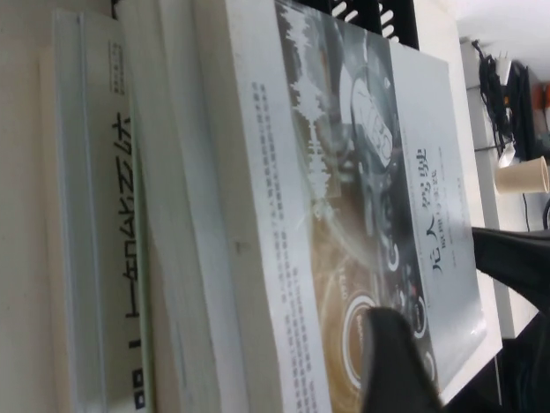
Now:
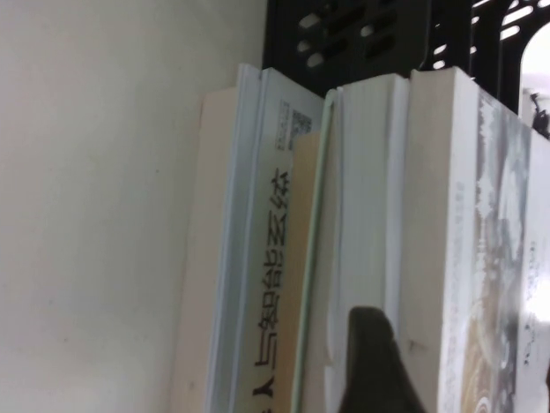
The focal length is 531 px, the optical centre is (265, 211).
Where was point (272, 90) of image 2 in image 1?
[94, 32]
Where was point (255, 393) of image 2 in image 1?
[131, 345]
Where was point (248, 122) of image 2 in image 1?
[69, 67]
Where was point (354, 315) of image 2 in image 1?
on the gripper
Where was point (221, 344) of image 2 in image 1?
[77, 301]
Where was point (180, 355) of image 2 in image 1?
[53, 325]
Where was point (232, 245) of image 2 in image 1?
[72, 197]
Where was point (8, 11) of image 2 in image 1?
out of view
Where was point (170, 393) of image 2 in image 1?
[51, 365]
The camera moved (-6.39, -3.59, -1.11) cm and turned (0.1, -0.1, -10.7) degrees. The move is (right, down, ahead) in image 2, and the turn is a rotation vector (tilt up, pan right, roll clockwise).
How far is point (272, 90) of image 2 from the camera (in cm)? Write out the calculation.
In image 1: (94, 32)
Lens distortion: small
Corrected for the turn = (94, 32) rotated by (-0.1, 0.1, 10.7) degrees = (131, 5)
Parallax in x = 131 − 272 = -141 px
Pixels from centre = 131 − 265 = -134 px
Depth = (focal length × move right − pixels from centre × move ahead) / parallax = (531 × (-6.39) − (-134) × (-1.11)) / (-141) = (-3393.09 − 148.74) / (-141) = -3541.83 / (-141) = 25.1 cm
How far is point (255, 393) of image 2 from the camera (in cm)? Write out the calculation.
In image 1: (131, 345)
Lens distortion: small
Corrected for the turn = (131, 345) rotated by (-0.1, 0.1, 10.7) degrees = (109, 319)
Parallax in x = 109 − 255 = -146 px
Pixels from centre = 109 − 265 = -156 px
Depth = (focal length × move right − pixels from centre × move ahead) / parallax = (531 × (-6.39) − (-156) × (-1.11)) / (-146) = (-3393.09 − 173.16) / (-146) = -3566.25 / (-146) = 24.4 cm
